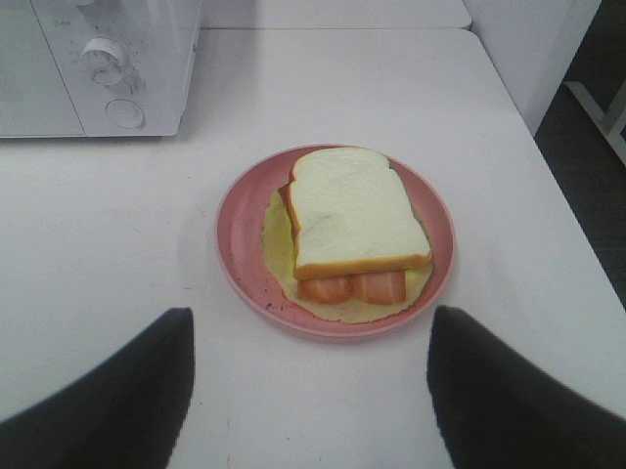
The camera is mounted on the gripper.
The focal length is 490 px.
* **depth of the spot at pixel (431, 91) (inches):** 24
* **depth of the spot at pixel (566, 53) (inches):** 20
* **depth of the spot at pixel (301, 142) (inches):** 21
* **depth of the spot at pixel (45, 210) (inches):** 18
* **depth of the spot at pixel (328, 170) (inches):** 17
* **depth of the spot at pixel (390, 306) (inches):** 15
